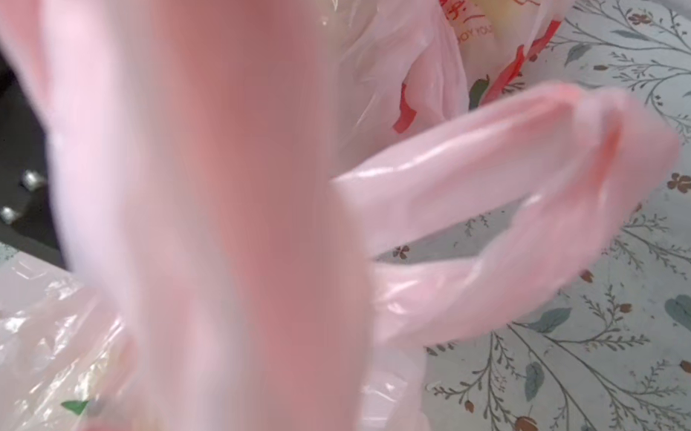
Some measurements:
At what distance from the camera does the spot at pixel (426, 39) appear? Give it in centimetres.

33.9cm.

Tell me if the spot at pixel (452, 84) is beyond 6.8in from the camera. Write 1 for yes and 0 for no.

1

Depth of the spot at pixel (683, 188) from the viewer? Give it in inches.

14.9in.

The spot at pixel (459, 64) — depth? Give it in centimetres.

34.7cm.

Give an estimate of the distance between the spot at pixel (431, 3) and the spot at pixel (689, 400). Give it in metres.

0.266m.

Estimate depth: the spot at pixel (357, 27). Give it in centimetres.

33.9cm.

